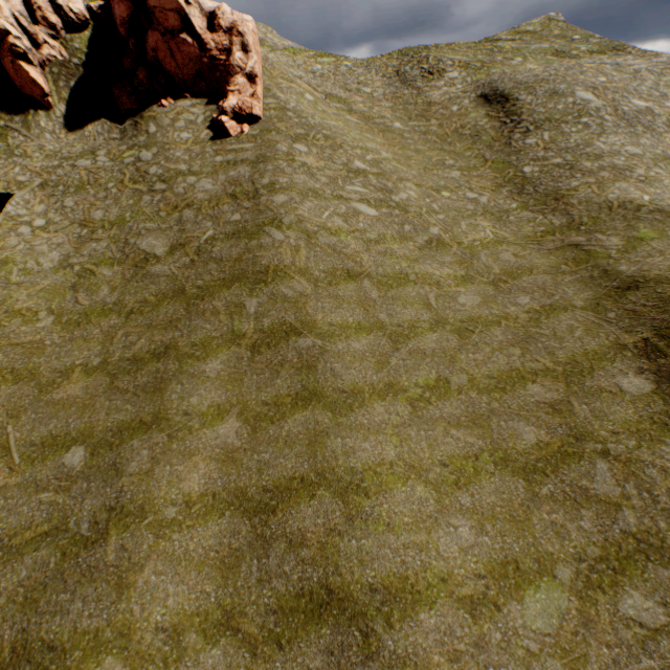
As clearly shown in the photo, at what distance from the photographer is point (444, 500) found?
35.0 ft

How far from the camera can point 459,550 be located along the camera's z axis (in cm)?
988

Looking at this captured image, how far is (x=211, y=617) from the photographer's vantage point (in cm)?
942

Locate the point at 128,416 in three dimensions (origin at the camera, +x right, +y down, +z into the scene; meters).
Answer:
(-8.06, 3.16, 13.05)

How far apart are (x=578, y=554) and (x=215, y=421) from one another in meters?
12.4

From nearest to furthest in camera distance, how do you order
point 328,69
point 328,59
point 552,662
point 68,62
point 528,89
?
point 552,662, point 68,62, point 528,89, point 328,69, point 328,59

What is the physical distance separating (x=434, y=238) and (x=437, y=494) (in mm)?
14074

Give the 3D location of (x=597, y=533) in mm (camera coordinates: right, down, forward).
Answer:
(7834, 5927, 10008)

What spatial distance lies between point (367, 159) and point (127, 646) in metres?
26.0

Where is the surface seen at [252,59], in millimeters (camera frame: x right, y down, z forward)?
(-5968, -20033, 24328)

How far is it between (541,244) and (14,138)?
34.0 meters

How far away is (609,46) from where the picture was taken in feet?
140

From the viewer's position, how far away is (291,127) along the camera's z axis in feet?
76.0

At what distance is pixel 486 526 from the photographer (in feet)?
33.8

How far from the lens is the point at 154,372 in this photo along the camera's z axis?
45.8ft

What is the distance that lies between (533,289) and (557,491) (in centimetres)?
970

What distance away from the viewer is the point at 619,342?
13.3m

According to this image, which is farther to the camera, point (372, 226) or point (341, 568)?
point (372, 226)

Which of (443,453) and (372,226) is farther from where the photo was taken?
(372,226)

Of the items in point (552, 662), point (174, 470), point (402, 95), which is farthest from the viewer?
point (402, 95)

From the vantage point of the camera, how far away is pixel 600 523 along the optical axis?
33.2ft

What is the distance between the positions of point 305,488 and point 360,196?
16633 millimetres
